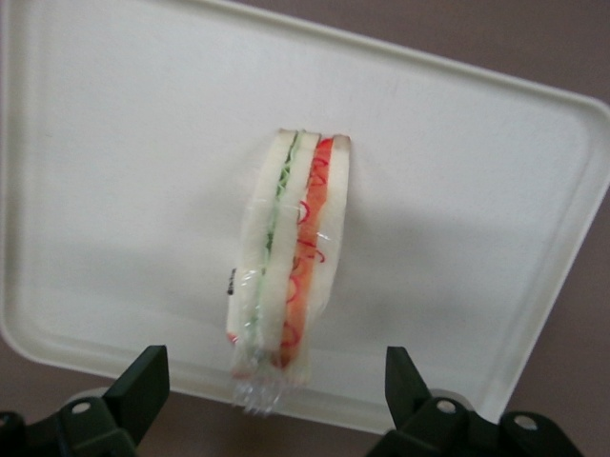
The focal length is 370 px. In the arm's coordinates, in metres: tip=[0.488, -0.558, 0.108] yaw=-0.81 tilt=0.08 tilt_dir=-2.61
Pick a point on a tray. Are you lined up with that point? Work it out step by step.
Tray: pixel (114, 189)
Where the gripper would land: (283, 328)
Error right in the image ≈ -0.119 m
Error up in the image ≈ 0.061 m
Image right, in the arm's axes = (cos(yaw), sin(yaw)) = (cos(-0.81), sin(-0.81)) = (0.689, -0.724)
Image up, in the arm's axes = (-sin(yaw), cos(yaw)) = (0.724, 0.689)
Move = error right × image right + error up × image up = -0.119 × (0.689, -0.724) + 0.061 × (0.724, 0.689) = (-0.038, 0.128) m
New position = tip + move = (0.488, -0.558) + (-0.038, 0.128) = (0.450, -0.430) m
Distance to move = √((-0.038)² + 0.128²) = 0.134 m
Lined up (within 0.02 m)? 0.134 ≥ 0.02, so no
